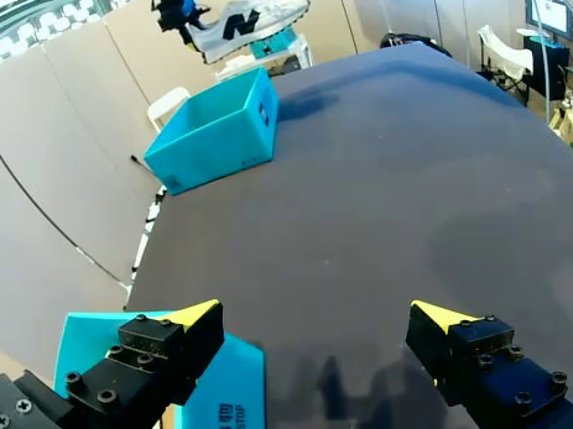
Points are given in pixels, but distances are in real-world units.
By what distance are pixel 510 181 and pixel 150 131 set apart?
269.3cm

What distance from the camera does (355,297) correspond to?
31.1cm

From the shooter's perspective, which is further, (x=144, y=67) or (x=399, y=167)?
(x=144, y=67)

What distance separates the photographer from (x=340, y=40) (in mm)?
1967

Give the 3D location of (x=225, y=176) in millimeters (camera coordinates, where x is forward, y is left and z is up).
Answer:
(620, 148, 91)

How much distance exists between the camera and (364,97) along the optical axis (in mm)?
644

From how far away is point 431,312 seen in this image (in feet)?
0.28

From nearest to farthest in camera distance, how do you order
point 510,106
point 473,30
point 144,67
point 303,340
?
point 303,340 < point 510,106 < point 473,30 < point 144,67

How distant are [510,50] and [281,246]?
2.45 metres

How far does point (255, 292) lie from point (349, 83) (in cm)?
69.2

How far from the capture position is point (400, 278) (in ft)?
0.99

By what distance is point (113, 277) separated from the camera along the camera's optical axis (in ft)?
4.76

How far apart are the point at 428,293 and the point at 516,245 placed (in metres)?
0.15

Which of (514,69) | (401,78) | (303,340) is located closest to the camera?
(303,340)

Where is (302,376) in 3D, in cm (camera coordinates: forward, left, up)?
(26.7, -1.4, -19.2)

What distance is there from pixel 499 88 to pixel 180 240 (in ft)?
2.91

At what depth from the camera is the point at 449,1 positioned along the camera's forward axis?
132.3 centimetres

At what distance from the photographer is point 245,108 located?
1.631ft

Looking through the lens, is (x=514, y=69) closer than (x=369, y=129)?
No

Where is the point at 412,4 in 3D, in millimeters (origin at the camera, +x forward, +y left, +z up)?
(1469, -995, 1774)

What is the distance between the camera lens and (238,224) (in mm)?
487

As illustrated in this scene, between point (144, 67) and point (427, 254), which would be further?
point (144, 67)

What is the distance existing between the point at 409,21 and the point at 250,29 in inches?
78.59
